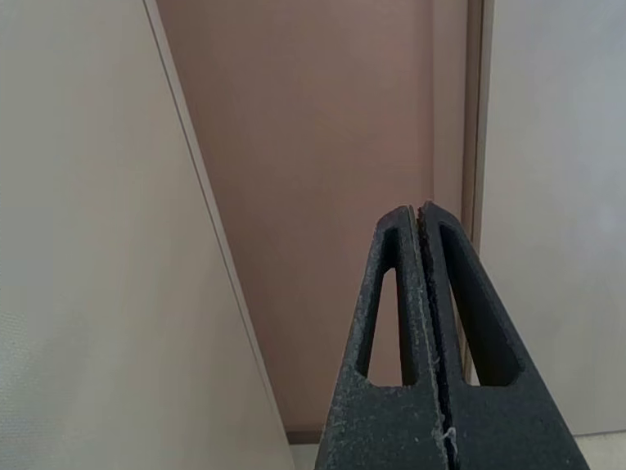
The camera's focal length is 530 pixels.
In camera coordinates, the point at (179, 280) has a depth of 449 millimeters.
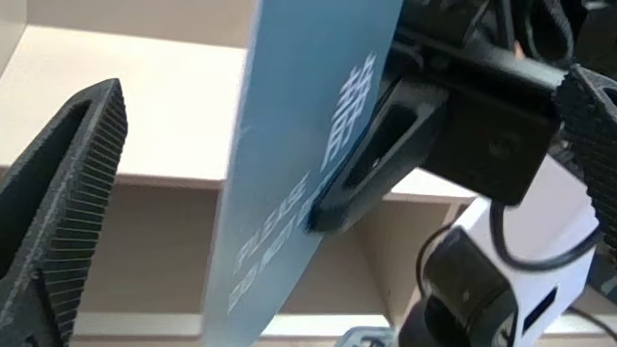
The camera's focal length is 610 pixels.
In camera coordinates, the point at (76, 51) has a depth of 1191 millimeters.
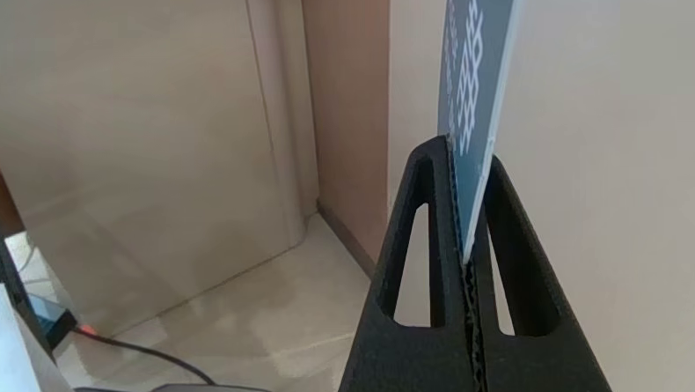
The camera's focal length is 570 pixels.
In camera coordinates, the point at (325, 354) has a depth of 1025 millimeters.
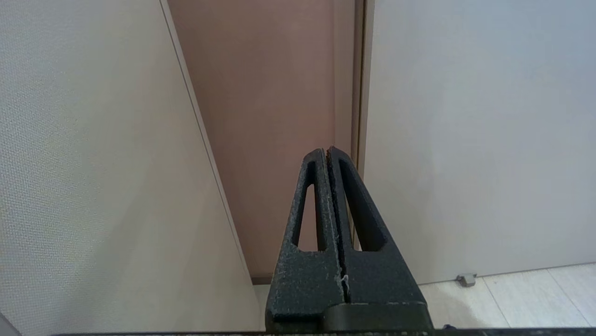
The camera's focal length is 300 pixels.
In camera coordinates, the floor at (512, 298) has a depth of 818 millimeters.
